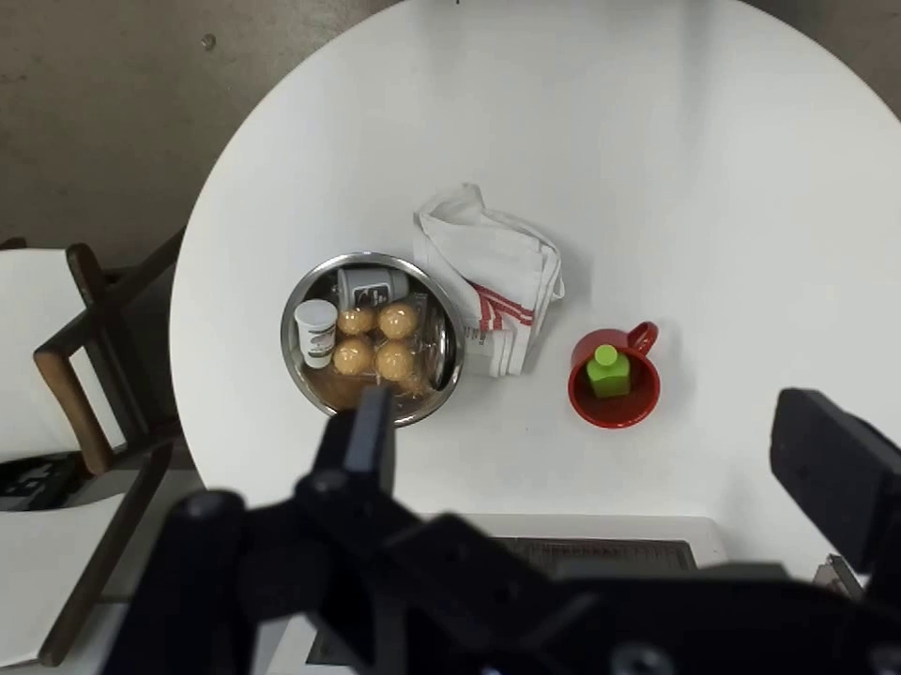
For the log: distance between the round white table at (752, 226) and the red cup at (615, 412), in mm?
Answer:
244 millimeters.
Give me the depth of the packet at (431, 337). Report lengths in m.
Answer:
0.743 meters.
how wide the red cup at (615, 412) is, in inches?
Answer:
3.7 inches.
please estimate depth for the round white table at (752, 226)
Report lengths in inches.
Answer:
28.5 inches.
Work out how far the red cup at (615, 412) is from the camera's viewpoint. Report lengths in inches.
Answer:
29.0 inches.
